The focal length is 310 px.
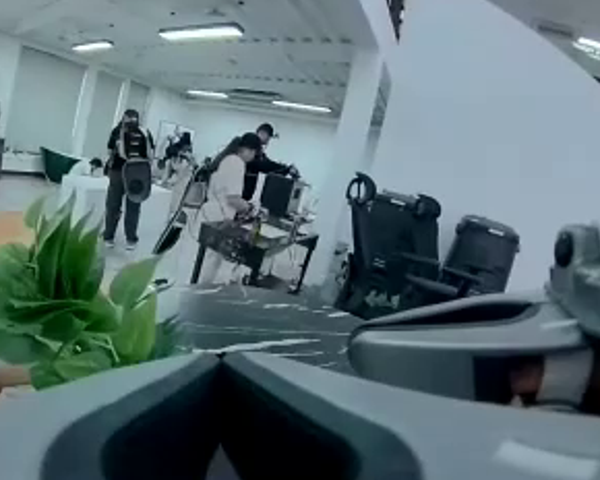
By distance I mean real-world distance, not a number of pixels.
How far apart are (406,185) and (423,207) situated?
158.9cm

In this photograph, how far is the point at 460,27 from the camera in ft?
11.035

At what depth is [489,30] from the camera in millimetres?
3237

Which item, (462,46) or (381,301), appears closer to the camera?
(381,301)

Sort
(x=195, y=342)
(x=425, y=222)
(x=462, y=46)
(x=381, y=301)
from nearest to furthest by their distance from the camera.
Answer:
(x=195, y=342)
(x=381, y=301)
(x=425, y=222)
(x=462, y=46)

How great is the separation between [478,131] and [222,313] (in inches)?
151.82

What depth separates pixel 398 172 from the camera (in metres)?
3.835

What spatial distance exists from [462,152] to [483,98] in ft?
2.271

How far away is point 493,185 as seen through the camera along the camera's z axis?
3437 millimetres

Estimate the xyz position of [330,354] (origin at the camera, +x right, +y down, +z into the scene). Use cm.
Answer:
(6.6, 23.6, 64.4)

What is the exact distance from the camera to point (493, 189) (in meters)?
3.440

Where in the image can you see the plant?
(56, 301)

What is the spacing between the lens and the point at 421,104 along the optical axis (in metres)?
3.666

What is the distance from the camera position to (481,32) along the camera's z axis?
10.750 ft

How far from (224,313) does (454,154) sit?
3721 millimetres

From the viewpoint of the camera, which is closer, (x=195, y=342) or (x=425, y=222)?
(x=195, y=342)

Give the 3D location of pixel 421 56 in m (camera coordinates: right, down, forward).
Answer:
(1.629, -2.249, 3.598)

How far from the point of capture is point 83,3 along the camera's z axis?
2.327 m
